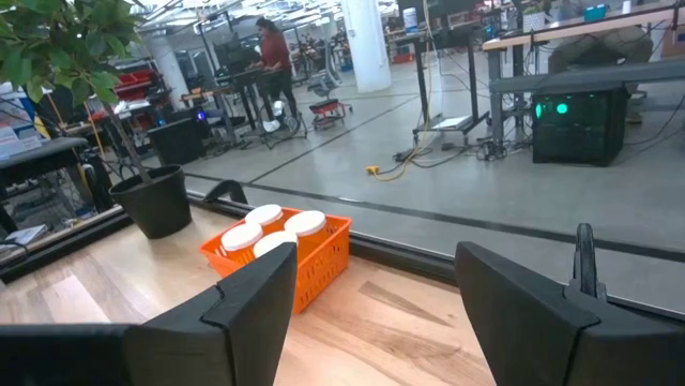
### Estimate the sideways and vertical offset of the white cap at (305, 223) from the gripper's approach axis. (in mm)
52 left and 105 down

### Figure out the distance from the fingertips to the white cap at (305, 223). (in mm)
272

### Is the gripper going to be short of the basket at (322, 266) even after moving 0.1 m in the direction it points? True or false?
True.

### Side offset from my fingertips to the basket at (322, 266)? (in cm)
3.2 left

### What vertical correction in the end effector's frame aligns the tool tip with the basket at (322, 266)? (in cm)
13.6 down

